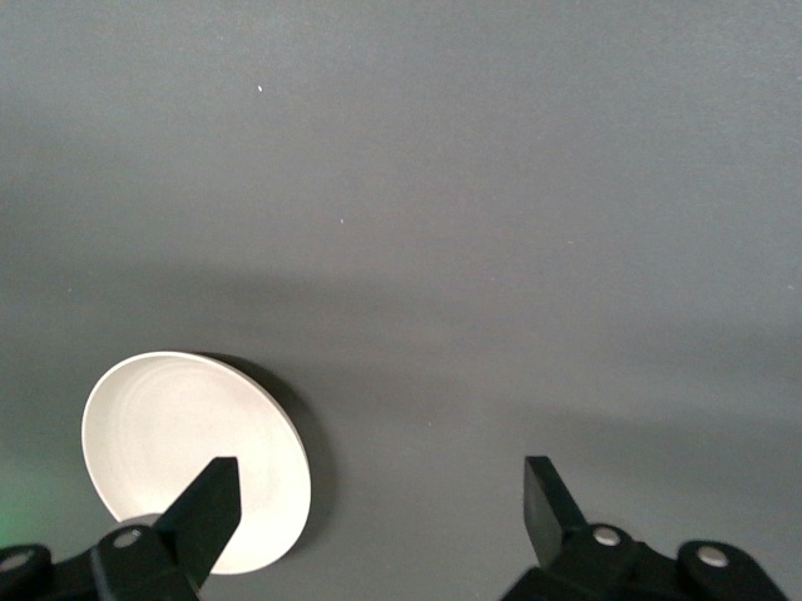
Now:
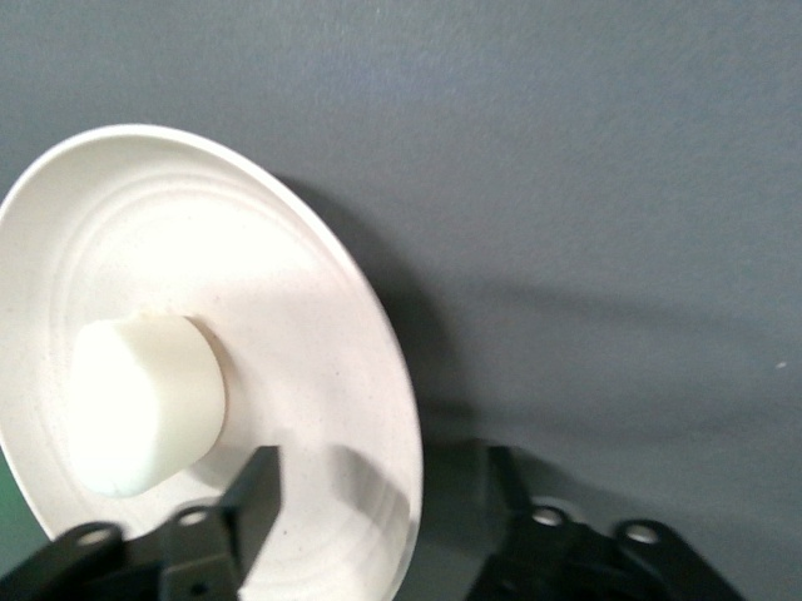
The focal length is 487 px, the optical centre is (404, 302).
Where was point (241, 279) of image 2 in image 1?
[219, 400]
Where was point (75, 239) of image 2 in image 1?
[131, 386]
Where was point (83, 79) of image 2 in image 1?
[125, 308]
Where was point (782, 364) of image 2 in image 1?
[427, 422]
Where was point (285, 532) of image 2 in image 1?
[251, 509]
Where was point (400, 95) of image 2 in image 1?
[282, 328]
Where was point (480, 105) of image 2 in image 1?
[314, 334]
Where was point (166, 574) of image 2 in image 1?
on the gripper
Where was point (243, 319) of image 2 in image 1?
[222, 417]
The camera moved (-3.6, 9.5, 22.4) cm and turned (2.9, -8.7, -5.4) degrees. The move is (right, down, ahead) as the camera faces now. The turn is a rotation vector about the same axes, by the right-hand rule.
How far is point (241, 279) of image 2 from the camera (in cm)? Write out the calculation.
Same point in image 1: (219, 400)
Lens distortion: small
Without the rotation = (219, 400) rotated by (-2.9, 8.7, 5.4) degrees = (289, 407)
Disparity in y = 407 - 279 = 128 px
Pixels from centre = 407 - 302 = 105 px
Depth = (focal length * move down - pixels from centre * move ahead) / disparity = (487 * 9.5 - 105 * 22.4) / 128 = (4626.5 - 2352) / 128 = 2274.5 / 128 = 17.8 cm
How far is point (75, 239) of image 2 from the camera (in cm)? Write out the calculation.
Same point in image 1: (131, 386)
Lens distortion: small
Without the rotation = (131, 386) rotated by (-2.9, 8.7, 5.4) degrees = (212, 384)
Disparity in y = 384 - 239 = 145 px
Pixels from centre = 384 - 302 = 82 px
Depth = (focal length * move down - pixels from centre * move ahead) / disparity = (487 * 9.5 - 82 * 22.4) / 145 = (4626.5 - 1836.8) / 145 = 2789.7 / 145 = 19.2 cm
